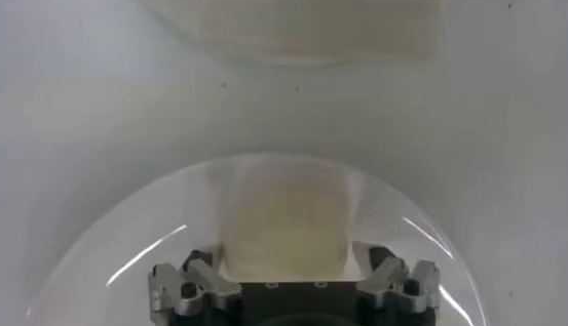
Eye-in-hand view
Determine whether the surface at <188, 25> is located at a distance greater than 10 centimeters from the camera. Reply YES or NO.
YES.
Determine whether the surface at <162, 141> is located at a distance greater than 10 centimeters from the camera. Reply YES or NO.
YES.
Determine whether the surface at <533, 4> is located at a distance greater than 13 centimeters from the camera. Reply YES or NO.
YES.
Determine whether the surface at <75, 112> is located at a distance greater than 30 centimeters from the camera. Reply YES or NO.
NO.
